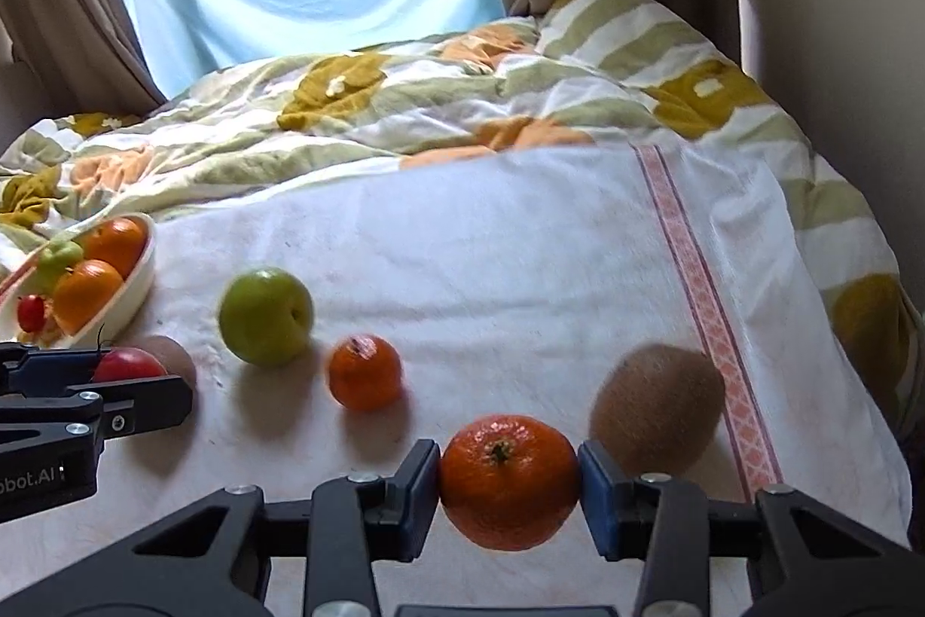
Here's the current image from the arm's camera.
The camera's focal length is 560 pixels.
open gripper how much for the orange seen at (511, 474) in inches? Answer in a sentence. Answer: A gripper closing on the orange seen at (511, 474) needs an opening of about 1.2 inches.
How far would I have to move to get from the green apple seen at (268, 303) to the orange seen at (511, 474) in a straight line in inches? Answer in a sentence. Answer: As the crow flies, the green apple seen at (268, 303) to the orange seen at (511, 474) is 8.2 inches.
